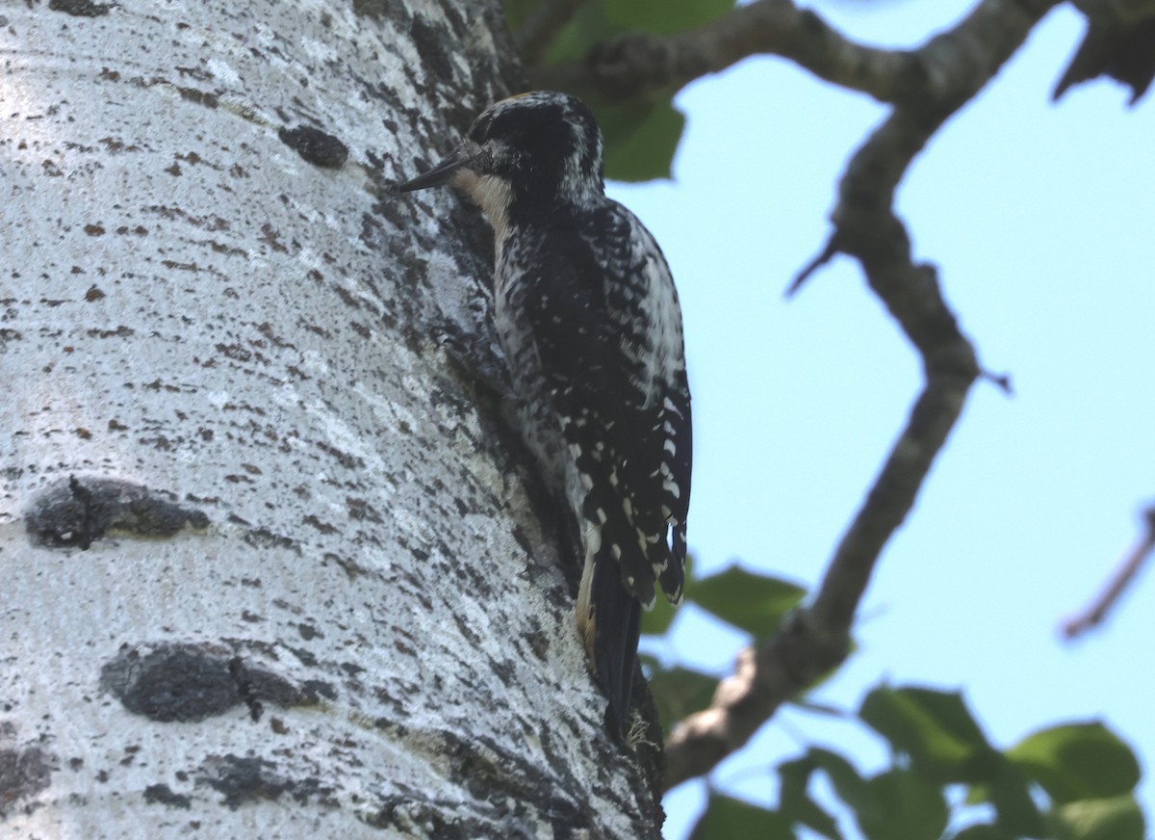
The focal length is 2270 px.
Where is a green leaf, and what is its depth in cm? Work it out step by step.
Position in the image: (932, 733)
Endpoints: (867, 695), (997, 771)
Apparent span = √((997 - 867)² + (771 - 695)²) = 151 px
True span ≈ 5.8 cm
Depth = focal length · true span / apparent span = 2270 · 5.8 / 151 = 87.2 cm
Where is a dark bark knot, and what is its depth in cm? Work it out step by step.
Position in the image: (195, 683)
Endpoints: (100, 676), (327, 695)
Apparent span = √((327 - 100)² + (695 - 676)²) = 228 px
True span ≈ 5.5 cm
Depth = focal length · true span / apparent span = 2270 · 5.5 / 228 = 54.8 cm
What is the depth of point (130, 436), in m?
0.594
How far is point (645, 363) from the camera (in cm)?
85.7
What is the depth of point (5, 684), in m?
0.542
